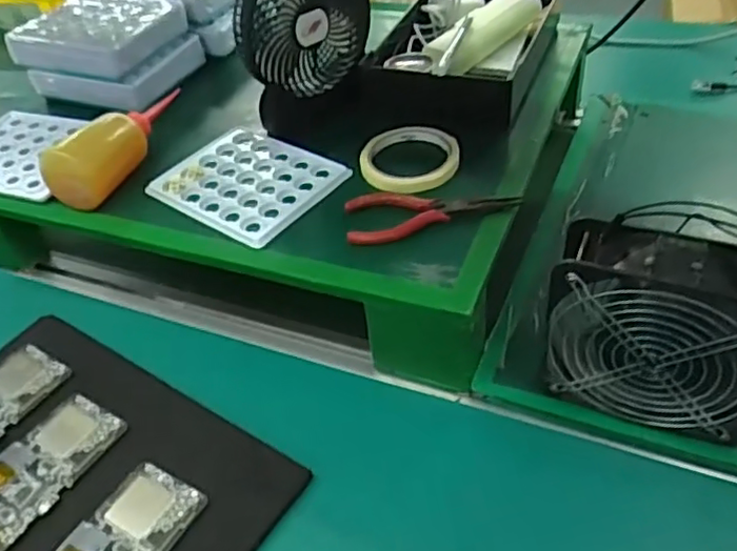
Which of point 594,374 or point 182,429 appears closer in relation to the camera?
point 594,374

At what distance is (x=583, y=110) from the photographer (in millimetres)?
855

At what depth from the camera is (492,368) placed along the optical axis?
1.865 ft

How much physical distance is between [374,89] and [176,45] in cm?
25.1

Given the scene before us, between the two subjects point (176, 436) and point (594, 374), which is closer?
point (594, 374)

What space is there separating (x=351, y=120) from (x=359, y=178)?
5.04 inches

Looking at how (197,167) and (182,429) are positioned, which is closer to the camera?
(182,429)

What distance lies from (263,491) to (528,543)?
7.94 inches

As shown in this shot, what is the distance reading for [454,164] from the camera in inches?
24.65

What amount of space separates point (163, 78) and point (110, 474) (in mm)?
446

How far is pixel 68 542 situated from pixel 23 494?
0.063m

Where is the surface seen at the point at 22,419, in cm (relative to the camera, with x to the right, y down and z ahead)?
(-30.2, 12.6, 58.9)

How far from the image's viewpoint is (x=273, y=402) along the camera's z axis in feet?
1.903

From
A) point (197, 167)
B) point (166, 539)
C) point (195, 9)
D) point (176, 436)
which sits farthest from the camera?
point (195, 9)

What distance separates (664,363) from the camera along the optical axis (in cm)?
46.3

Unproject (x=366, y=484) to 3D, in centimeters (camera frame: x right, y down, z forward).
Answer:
(-0.1, 16.2, 52.1)

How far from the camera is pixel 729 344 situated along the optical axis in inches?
16.89

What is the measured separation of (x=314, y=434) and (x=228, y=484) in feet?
0.252

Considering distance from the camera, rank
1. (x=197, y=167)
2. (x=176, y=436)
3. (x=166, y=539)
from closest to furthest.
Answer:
(x=166, y=539) → (x=176, y=436) → (x=197, y=167)

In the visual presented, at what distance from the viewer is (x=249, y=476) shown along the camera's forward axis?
528mm

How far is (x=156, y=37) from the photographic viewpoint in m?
0.756

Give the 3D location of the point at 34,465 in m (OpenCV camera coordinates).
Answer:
(-0.273, 0.155, 0.551)

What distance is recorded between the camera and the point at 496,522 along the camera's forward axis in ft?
1.637
